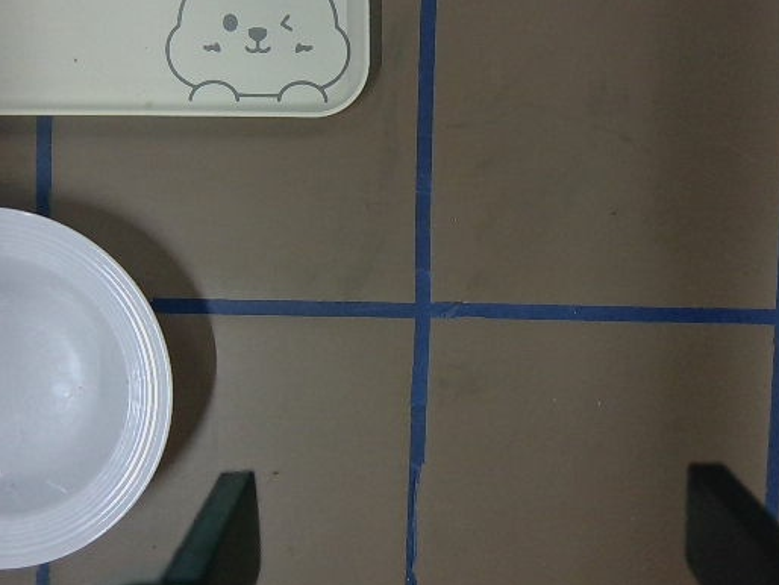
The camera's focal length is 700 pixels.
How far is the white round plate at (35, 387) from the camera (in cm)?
43.3
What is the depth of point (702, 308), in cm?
45.6
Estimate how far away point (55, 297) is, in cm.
43.4
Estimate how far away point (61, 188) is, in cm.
44.5
